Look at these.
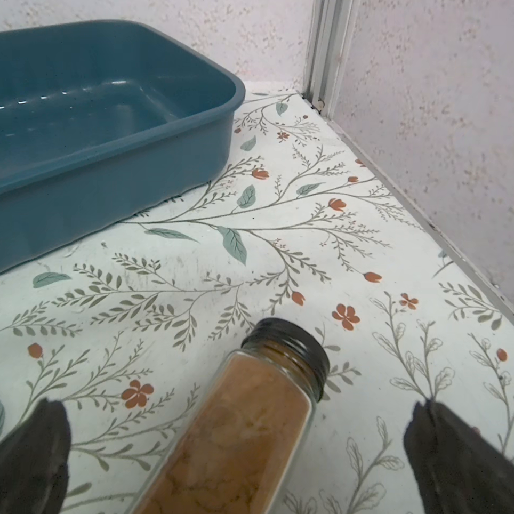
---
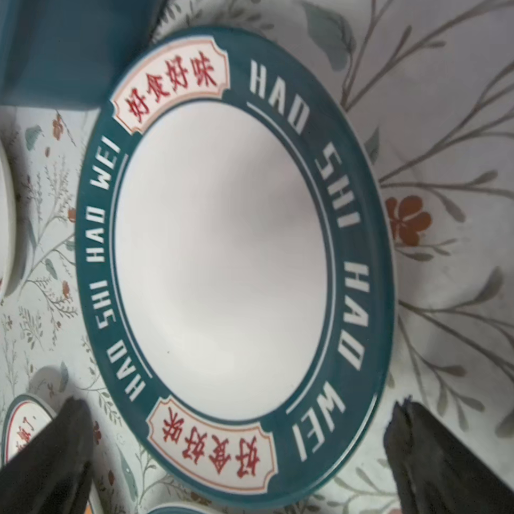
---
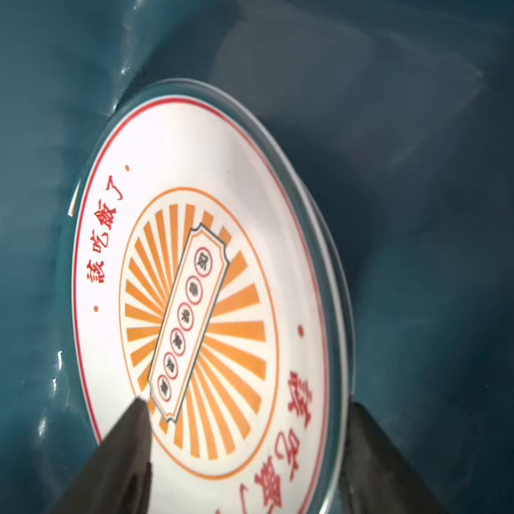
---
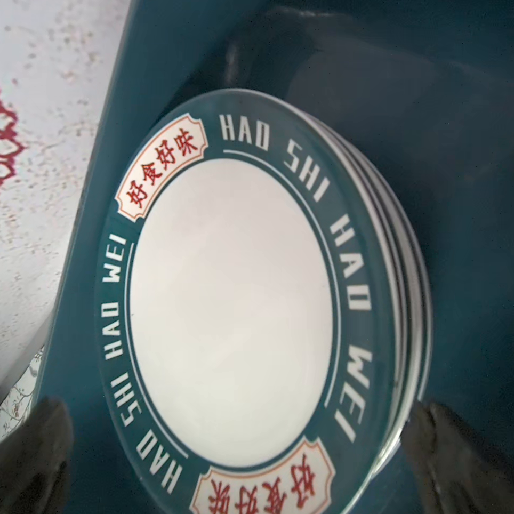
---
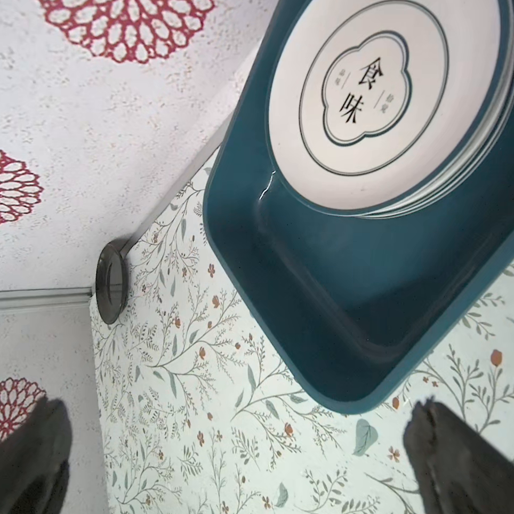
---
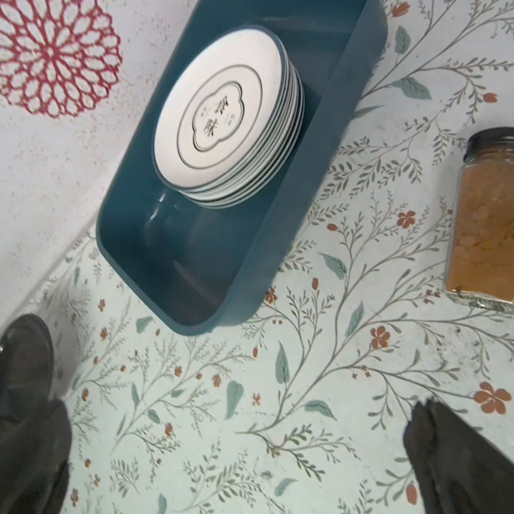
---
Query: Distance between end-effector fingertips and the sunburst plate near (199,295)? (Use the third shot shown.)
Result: 0.057m.
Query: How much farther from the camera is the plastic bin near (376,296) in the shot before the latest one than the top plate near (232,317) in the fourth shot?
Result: 0.132m.
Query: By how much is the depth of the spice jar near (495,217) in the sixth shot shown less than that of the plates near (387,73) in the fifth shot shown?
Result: 0.036m.
